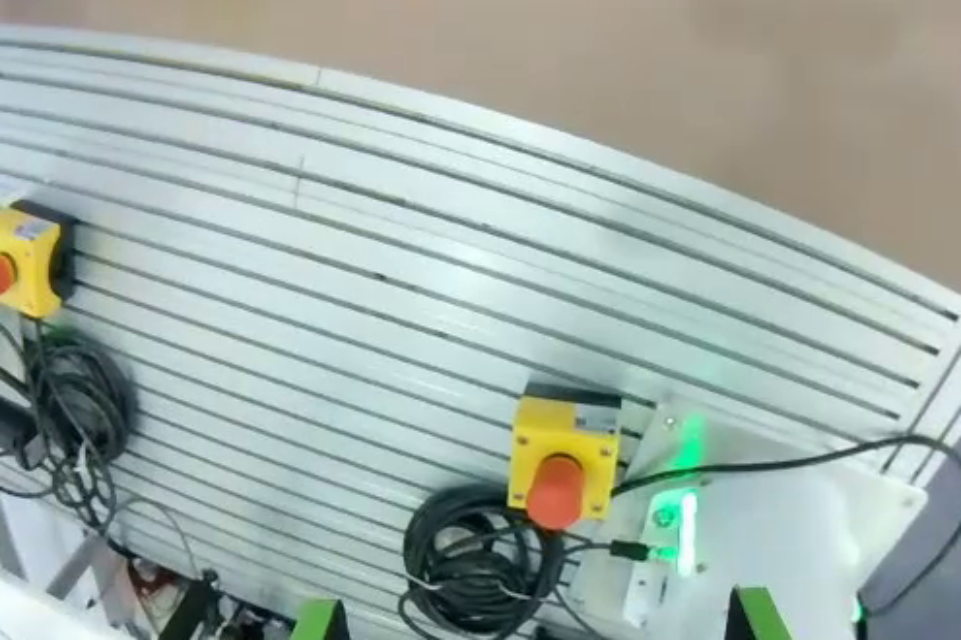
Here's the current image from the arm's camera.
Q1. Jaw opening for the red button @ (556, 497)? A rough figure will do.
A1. 35 millimetres.

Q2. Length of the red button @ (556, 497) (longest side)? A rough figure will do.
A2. 50 millimetres.

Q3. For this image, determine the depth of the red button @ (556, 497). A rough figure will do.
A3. 454 millimetres.

